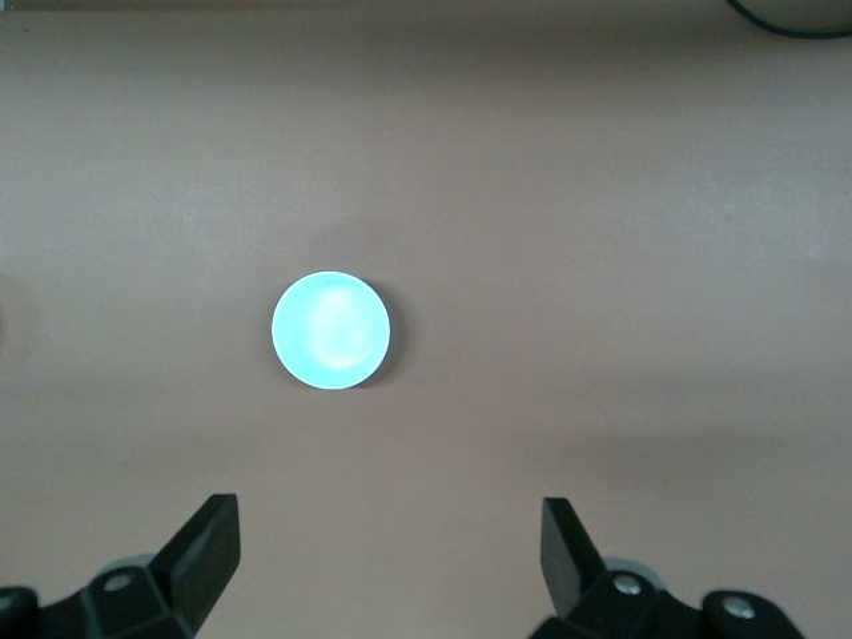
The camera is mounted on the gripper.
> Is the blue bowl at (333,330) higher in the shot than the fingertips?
Yes.
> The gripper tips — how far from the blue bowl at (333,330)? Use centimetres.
40 cm.
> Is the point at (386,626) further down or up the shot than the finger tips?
Down.
